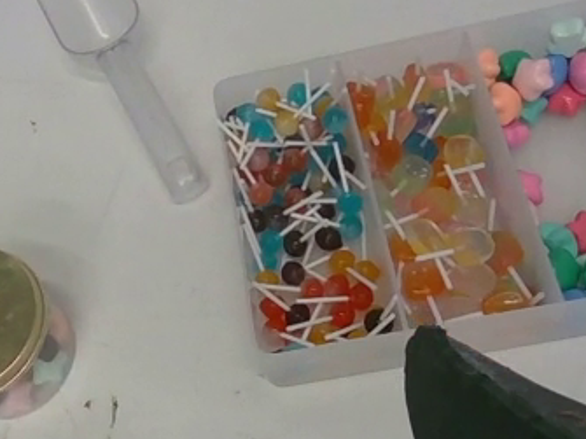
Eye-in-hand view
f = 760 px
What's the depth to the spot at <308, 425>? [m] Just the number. 0.398
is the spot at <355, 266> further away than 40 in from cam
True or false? false
